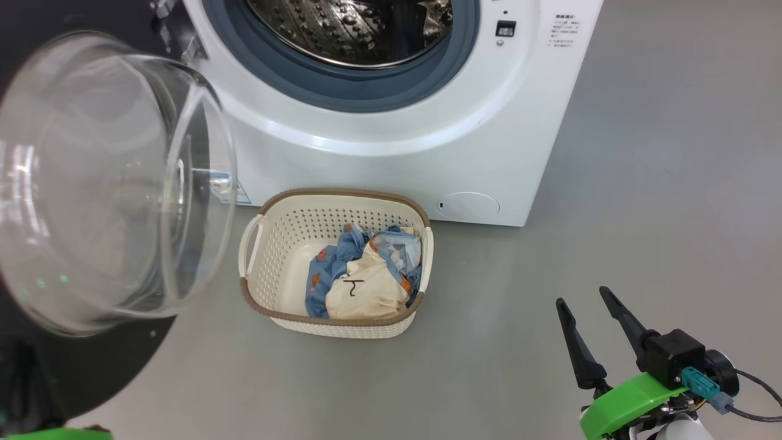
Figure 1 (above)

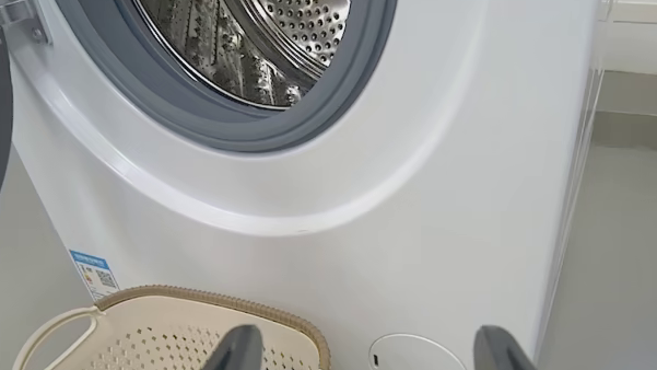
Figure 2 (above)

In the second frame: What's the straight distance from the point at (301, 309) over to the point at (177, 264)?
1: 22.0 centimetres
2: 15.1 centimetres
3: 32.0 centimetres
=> 2
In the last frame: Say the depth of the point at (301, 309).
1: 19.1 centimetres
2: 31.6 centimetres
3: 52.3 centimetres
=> 3
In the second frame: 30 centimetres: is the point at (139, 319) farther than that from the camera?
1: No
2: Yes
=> 2
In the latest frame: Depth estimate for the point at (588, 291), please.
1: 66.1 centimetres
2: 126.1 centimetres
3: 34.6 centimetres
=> 1
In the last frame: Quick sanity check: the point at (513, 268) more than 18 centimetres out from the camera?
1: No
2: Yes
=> 2
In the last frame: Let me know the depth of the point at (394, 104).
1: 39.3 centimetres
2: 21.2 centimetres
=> 1
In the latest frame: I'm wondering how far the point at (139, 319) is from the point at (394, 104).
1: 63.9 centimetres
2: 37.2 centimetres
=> 2
